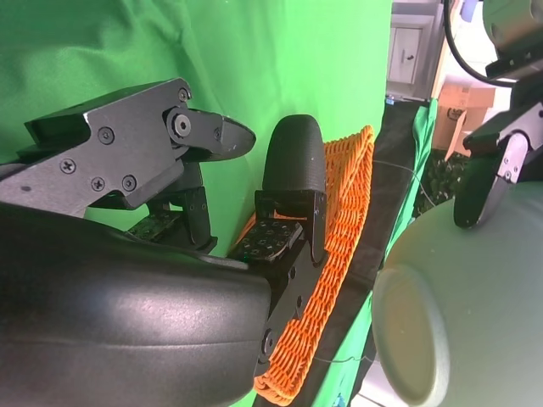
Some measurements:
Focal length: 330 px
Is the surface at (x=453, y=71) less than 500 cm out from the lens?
yes
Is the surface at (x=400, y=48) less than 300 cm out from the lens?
yes
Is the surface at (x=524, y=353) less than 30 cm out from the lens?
yes
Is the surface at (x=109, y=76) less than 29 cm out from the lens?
yes
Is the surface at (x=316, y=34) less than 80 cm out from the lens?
yes
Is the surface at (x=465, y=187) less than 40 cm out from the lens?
yes
